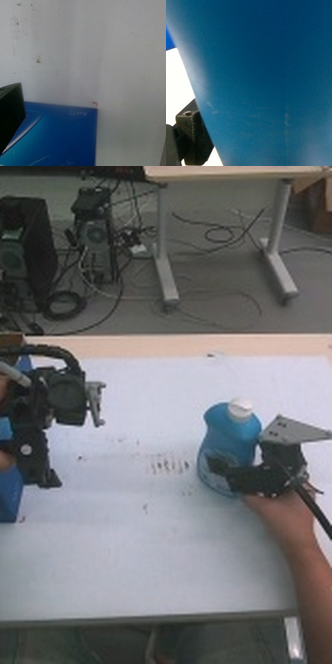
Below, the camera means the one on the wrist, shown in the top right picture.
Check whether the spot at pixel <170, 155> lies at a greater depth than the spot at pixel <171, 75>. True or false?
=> false
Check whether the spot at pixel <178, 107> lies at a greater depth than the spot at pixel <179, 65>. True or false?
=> false
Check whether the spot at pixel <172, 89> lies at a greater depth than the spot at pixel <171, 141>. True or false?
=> true
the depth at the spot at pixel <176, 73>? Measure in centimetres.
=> approx. 28.2 centimeters
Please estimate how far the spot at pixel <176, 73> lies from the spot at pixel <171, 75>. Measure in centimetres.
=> approx. 0.8 centimeters
